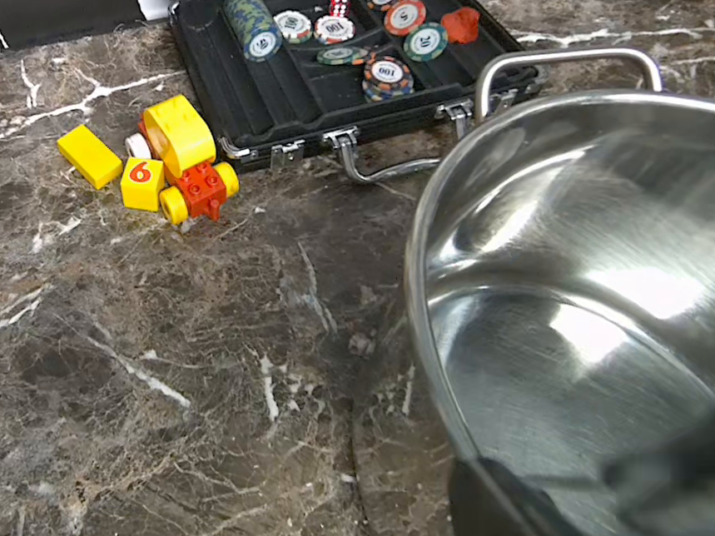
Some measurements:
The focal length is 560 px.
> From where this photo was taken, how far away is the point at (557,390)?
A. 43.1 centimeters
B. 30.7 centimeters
A
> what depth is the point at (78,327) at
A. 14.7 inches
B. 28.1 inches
A
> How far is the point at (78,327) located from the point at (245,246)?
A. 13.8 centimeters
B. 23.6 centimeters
A
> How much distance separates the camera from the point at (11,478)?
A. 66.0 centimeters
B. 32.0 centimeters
B
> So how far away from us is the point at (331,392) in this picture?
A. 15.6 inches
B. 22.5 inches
A
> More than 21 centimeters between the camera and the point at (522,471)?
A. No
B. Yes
B
